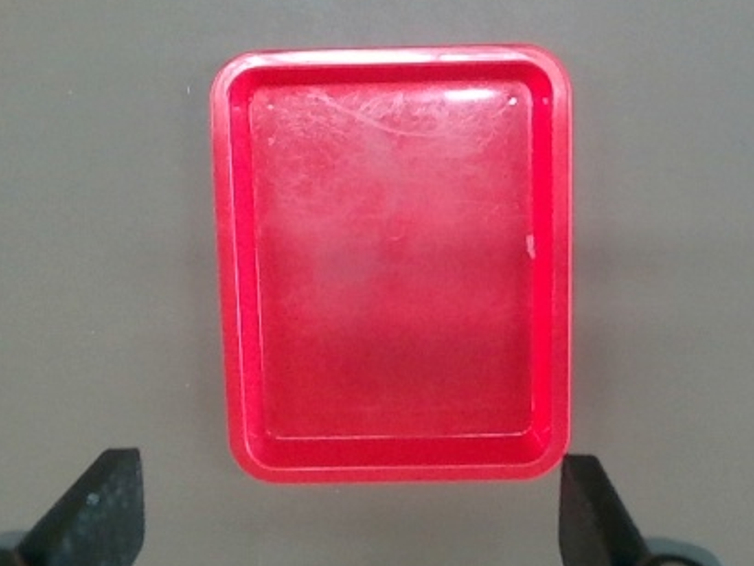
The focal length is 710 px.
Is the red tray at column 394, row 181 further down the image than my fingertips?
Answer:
no
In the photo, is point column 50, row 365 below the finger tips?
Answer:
no
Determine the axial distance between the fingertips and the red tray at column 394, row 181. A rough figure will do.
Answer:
40 centimeters
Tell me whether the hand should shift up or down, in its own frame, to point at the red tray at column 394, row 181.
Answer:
up
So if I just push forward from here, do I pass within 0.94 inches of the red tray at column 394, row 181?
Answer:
no
